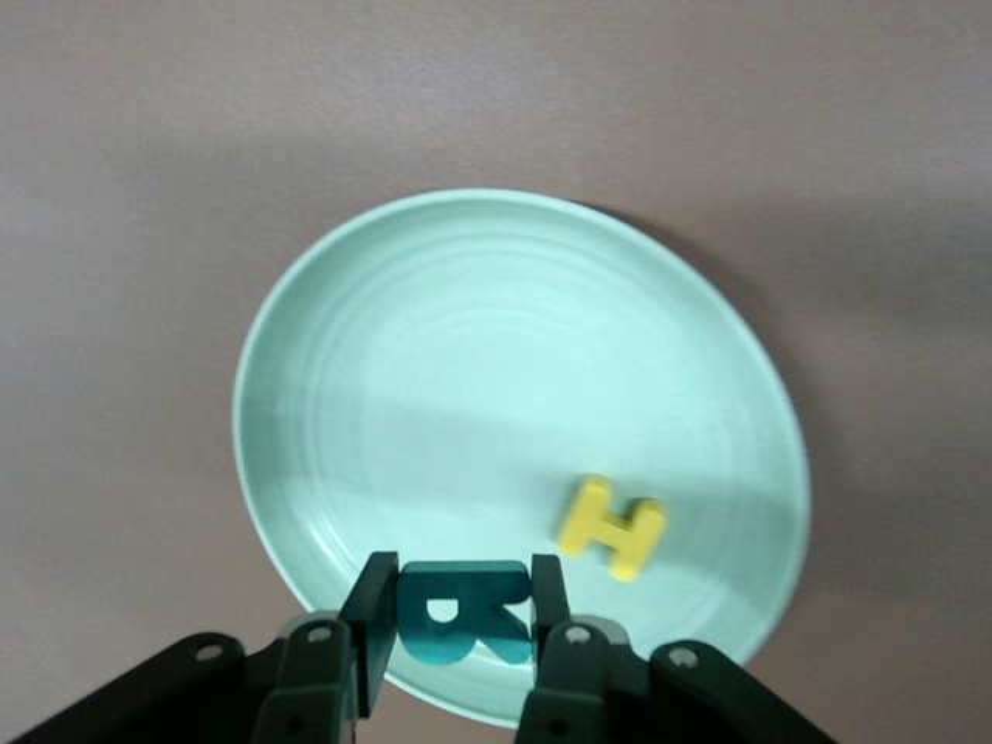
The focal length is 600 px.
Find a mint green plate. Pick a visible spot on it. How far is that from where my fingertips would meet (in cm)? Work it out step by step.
Where the fingertips would meet: at (463, 605), depth ≈ 16.4 cm
Mint green plate: at (473, 349), depth ≈ 21.3 cm
Ahead = object depth - fingertip depth = 21.3 - 16.4 = 4.9 cm
Right of the fingertips ≈ 0.1 cm
Down from the fingertips ≈ -7.3 cm
Straight-line distance = √(ahead² + right² + down²) = √(4.9² + 0.1² + (-7.3)²) = 8.8 cm
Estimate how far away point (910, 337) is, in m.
0.177
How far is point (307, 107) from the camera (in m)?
0.208
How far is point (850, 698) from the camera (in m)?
0.218
